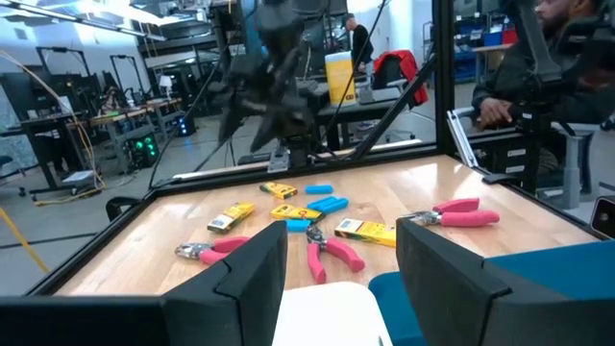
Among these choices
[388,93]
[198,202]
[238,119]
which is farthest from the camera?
[388,93]

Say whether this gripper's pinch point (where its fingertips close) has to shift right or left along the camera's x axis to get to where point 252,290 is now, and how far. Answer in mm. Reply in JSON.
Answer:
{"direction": "left", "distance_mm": 23}

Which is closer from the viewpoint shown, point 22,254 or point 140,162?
point 22,254

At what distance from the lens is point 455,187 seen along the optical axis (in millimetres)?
571

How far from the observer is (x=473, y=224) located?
43.7cm

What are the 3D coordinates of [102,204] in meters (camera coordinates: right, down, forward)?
(-2.320, 0.313, 3.445)

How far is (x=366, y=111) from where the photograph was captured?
1.288 m

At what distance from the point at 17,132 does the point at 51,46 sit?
122.7 centimetres

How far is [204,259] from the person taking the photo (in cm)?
44.6

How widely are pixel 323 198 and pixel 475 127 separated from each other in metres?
0.455

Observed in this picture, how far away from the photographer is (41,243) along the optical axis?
2707 mm

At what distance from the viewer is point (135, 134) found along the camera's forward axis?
457.7cm

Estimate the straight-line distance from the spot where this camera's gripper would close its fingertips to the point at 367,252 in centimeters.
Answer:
32.8

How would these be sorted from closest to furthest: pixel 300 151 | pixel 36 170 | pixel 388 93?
pixel 300 151 < pixel 388 93 < pixel 36 170

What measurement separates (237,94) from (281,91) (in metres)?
0.072

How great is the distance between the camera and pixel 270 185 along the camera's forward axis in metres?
0.707

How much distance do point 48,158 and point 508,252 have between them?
16.527 ft

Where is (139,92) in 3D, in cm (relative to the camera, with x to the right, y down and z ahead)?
(-258.7, -126.8, 469.4)

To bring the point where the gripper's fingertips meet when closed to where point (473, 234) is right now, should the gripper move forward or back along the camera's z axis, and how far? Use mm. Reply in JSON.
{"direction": "forward", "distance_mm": 313}

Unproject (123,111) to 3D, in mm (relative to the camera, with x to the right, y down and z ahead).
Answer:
(-2558, -881, 4233)

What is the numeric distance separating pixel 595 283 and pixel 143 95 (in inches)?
211.21

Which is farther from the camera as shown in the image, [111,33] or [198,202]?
[111,33]

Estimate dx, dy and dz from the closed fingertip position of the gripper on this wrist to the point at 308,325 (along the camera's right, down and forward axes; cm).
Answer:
(-1.1, 10.2, 14.3)

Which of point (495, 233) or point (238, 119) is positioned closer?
point (495, 233)

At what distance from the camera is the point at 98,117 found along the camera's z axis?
398.2cm

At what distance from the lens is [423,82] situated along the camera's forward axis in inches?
27.76

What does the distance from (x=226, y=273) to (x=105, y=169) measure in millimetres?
5203
